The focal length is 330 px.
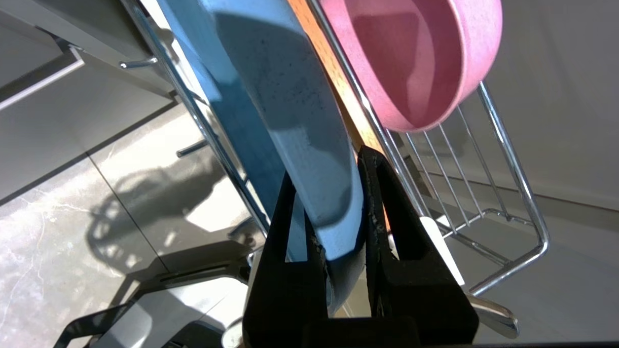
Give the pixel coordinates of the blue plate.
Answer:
(286, 90)

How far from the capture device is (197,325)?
0.567 meters

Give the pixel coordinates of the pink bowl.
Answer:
[417,55]

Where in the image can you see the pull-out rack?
[524,191]

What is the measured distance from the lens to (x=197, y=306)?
561mm

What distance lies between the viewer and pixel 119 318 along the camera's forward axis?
56.1 centimetres

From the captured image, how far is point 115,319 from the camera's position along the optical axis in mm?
570

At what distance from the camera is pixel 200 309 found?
56.3cm

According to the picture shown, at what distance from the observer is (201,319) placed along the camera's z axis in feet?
1.855
